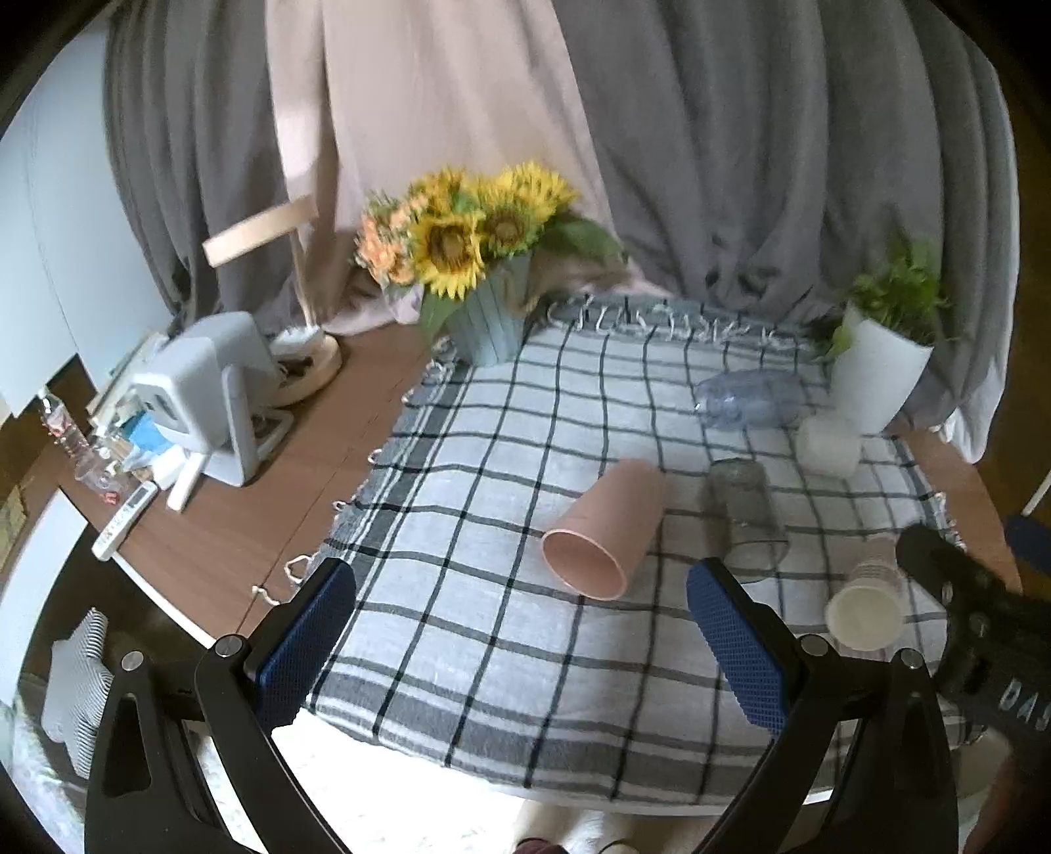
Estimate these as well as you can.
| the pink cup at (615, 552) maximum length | 118 millimetres |
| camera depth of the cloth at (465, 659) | 275 millimetres |
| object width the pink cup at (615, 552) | 67 millimetres |
